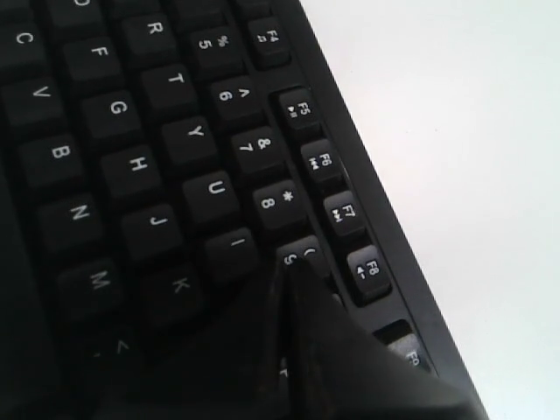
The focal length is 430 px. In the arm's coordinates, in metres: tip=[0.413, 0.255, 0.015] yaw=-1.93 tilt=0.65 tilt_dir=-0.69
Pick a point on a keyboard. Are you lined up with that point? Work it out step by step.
Keyboard: pixel (181, 146)
Where the gripper would land if lowered vertically: (278, 312)
Error right in the image ≈ -0.031 m
Error up in the image ≈ 0.049 m
Image right, in the arm's axes = (cos(yaw), sin(yaw)) = (cos(-1.93), sin(-1.93)) = (-0.352, -0.936)
Image up, in the arm's axes = (-sin(yaw), cos(yaw)) = (0.936, -0.352)
Move = error right × image right + error up × image up = -0.031 × (-0.352, -0.936) + 0.049 × (0.936, -0.352) = (0.057, 0.012) m
Goal = tip + move = (0.413, 0.255) + (0.057, 0.012) = (0.470, 0.267) m
Distance to move = √(0.057² + 0.012²) = 0.058 m
Lined up (within 0.02 m)? 0.058 ≥ 0.02, so no
